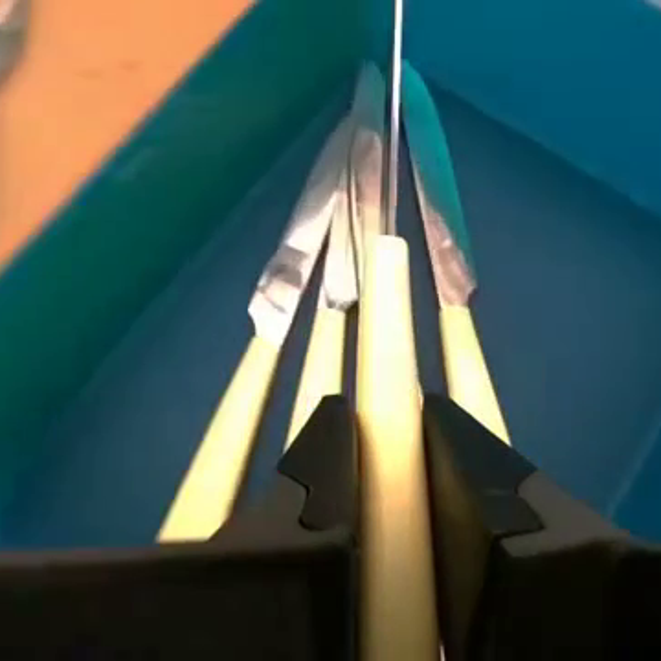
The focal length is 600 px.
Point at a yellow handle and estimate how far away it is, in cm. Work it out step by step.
Position in the image: (212, 483)
Endpoints: (204, 437), (248, 457)
Size in pixels = √((248 - 204)² + (457 - 437)²) = 48 px
True size ≈ 1.6 cm
Distance = focal length · true size / size in pixels = 600 · 1.6 / 48 = 20.0 cm
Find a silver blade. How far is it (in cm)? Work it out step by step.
Position in the image: (285, 276)
Endpoints: (259, 336), (349, 135)
Size in pixels = √((349 - 259)² + (336 - 135)²) = 220 px
True size ≈ 8.5 cm
Distance = focal length · true size / size in pixels = 600 · 8.5 / 220 = 23.2 cm
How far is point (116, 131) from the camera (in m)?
0.235
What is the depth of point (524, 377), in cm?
20.4
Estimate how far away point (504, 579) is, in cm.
6.1
